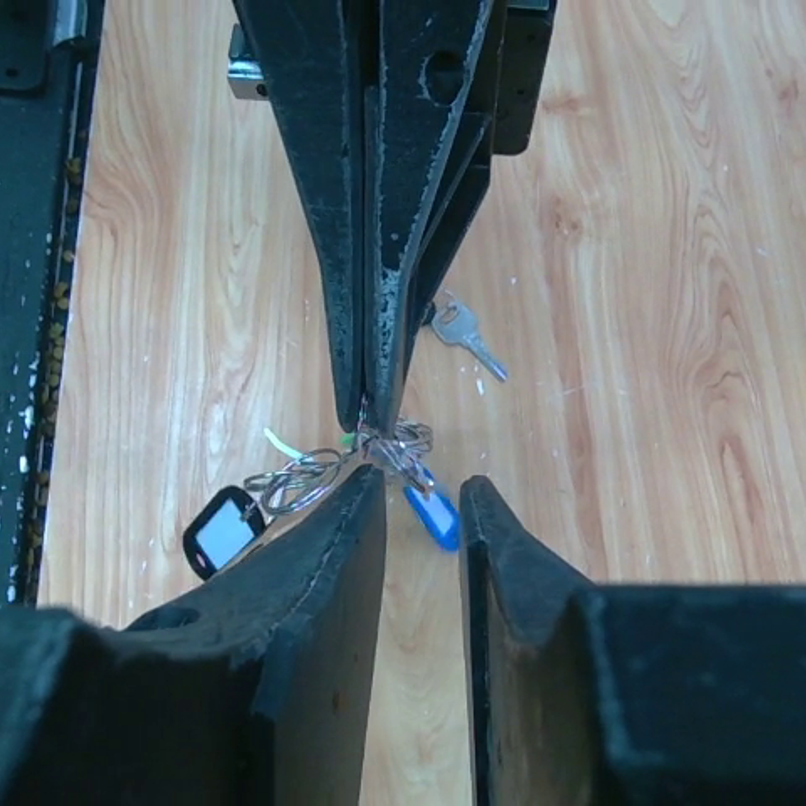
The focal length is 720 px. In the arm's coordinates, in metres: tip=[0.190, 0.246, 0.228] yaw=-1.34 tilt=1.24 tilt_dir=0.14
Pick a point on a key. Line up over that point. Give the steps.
Key: at (454, 323)
Where the gripper would land: (327, 587)
Gap right in the image ≈ 0.062 m
Gap up in the image ≈ 0.145 m
Image right, in the arm's axes = (cos(yaw), sin(yaw)) = (cos(-1.34), sin(-1.34)) = (0.229, -0.973)
Image up, in the arm's axes = (-sin(yaw), cos(yaw)) = (0.973, 0.229)
Move = gap right * image right + gap up * image up = 0.062 * (0.229, -0.973) + 0.145 * (0.973, 0.229) = (0.155, -0.027) m
New position = tip + move = (0.190, 0.246) + (0.155, -0.027) = (0.345, 0.219) m
Length of the move = sqrt(0.155^2 + (-0.027)^2) = 0.157 m
Lined up before moving (within 0.02 m)? 0.157 >= 0.02, so no
